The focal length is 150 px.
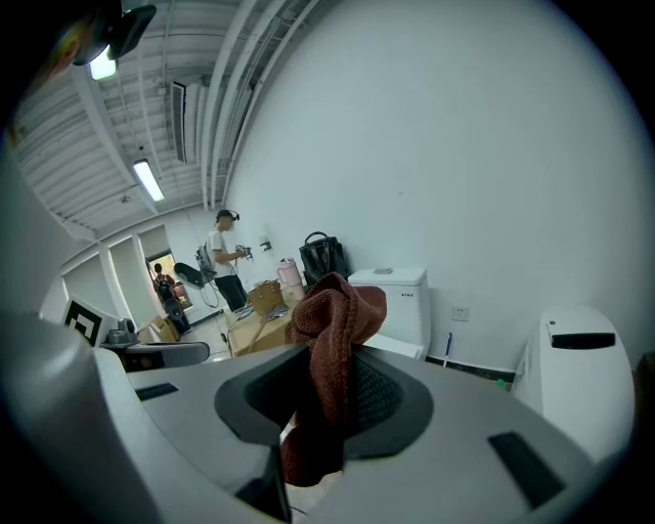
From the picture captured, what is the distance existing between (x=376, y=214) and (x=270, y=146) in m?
1.276

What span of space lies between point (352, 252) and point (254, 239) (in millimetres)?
1907

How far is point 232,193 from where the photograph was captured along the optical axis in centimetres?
255.4

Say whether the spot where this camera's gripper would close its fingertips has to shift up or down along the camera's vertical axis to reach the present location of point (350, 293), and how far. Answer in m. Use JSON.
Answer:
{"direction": "up", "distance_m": 0.032}

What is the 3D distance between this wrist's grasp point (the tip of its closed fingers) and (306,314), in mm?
17

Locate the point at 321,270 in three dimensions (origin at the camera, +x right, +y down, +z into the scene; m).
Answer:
(-0.027, 0.045, 0.892)

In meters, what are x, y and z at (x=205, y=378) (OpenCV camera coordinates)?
(-0.050, 0.048, 0.045)

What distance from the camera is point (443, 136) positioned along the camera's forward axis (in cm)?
42.3

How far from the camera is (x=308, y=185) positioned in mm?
1075

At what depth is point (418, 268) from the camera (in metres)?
0.600

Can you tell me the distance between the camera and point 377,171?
691mm

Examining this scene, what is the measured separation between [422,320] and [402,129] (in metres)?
0.841

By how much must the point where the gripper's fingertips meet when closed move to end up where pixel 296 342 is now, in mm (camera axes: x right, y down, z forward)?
(-15, 5, -1)

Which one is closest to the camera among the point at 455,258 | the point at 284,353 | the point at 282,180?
the point at 284,353

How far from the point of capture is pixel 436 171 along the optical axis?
1.650 ft

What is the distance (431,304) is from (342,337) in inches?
32.83

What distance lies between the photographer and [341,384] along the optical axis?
80 millimetres

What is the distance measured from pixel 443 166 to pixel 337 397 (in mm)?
773

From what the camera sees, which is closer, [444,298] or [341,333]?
[341,333]

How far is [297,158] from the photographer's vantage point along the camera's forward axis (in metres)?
1.054

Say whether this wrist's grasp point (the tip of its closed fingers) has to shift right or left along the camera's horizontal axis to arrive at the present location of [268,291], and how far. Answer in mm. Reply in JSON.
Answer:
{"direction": "left", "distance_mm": 346}

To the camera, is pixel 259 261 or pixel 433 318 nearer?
pixel 433 318

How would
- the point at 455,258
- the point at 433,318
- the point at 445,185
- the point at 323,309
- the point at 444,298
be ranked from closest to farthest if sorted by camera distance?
the point at 323,309
the point at 445,185
the point at 455,258
the point at 444,298
the point at 433,318

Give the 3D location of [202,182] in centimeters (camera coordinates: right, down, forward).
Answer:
(-220.5, -142.5, 212.2)

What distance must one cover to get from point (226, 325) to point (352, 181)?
1148 millimetres

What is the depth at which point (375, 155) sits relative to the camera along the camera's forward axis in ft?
2.177

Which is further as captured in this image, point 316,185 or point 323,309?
point 316,185
